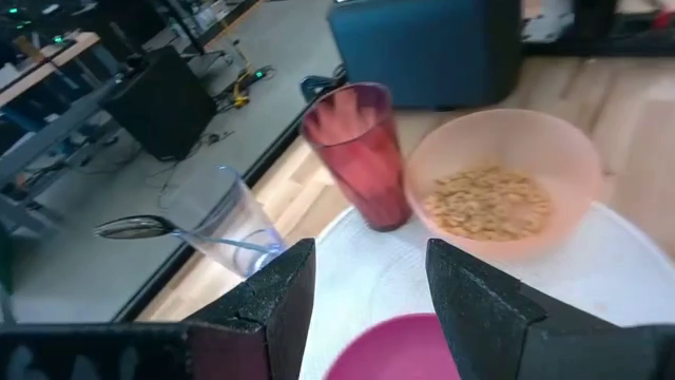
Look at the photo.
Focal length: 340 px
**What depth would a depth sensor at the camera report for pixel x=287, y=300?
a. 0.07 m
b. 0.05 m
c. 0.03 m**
a

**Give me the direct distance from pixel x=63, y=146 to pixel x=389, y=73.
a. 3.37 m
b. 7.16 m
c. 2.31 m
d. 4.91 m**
a

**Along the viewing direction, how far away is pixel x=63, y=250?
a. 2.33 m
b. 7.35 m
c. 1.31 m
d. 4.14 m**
a

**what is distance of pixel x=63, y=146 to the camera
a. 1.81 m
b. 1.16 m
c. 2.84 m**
c

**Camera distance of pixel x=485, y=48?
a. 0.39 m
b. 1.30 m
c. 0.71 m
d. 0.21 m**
a

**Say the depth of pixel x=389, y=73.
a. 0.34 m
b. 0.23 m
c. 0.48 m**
c

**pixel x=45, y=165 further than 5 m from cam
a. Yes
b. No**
b

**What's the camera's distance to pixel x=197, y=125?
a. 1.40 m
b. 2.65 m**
b

